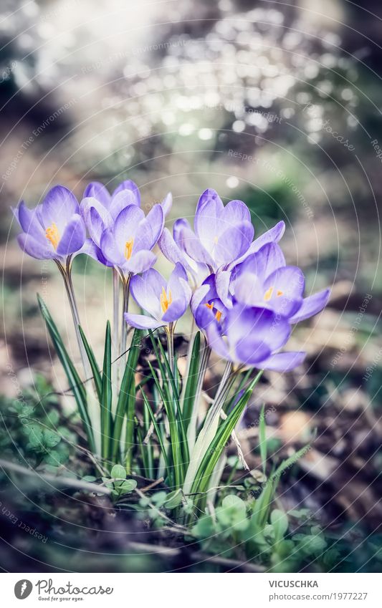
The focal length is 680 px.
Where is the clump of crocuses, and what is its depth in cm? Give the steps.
Position in the image: (194, 288)
Edges: (128, 180), (203, 503)
Apparent span = sqrt((203 - 128)^2 + (503 - 180)^2) = 332 px
Actual span: about 14.0 cm
Depth = focal length * actual span / apparent span = 680 * 14.0 / 332 = 28.7 cm
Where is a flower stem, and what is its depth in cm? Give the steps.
Position in the image: (116, 335)
Edges: (113, 412), (116, 269)
Apparent span = sqrt((116 - 113)^2 + (412 - 269)^2) = 143 px
Actual span: about 6.4 cm
Depth = focal length * actual span / apparent span = 680 * 6.4 / 143 = 30.4 cm
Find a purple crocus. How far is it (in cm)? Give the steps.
Position in the image: (214, 238)
Edges: (164, 254), (282, 221)
Apparent span = sqrt((282 - 164)^2 + (254 - 221)^2) = 123 px
Actual span: about 5.0 cm
Depth = focal length * actual span / apparent span = 680 * 5.0 / 123 = 27.6 cm
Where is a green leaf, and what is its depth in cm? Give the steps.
Position in the image: (69, 373)
Edges: (37, 294), (94, 450)
Apparent span = sqrt((94 - 37)^2 + (450 - 294)^2) = 166 px
Actual span: about 7.6 cm
Depth = focal length * actual span / apparent span = 680 * 7.6 / 166 = 31.1 cm
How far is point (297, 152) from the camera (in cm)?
38.5
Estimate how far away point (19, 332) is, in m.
0.37
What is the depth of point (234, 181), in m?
0.38
